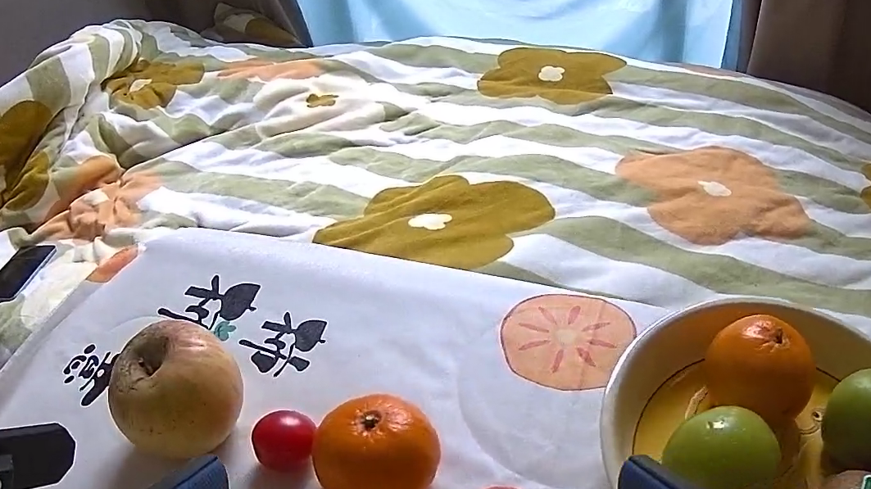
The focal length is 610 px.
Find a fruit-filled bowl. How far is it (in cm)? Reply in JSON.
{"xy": [657, 383], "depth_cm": 30.6}
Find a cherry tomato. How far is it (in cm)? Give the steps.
Location: (284, 435)
Opposite edges: (277, 470), (287, 410)
Span in pixels = sqrt((287 - 277)^2 + (470 - 410)^2) = 61 px
Physical span ≈ 3.0 cm
Depth = focal length * physical span / span in pixels = 610 * 3.0 / 61 = 30.0 cm
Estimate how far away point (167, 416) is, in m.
0.274
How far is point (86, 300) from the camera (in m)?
0.417
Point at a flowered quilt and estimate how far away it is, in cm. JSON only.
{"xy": [594, 173], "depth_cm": 83.6}
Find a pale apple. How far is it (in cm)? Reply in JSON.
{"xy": [174, 383], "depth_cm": 27.4}
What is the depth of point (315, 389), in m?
0.343
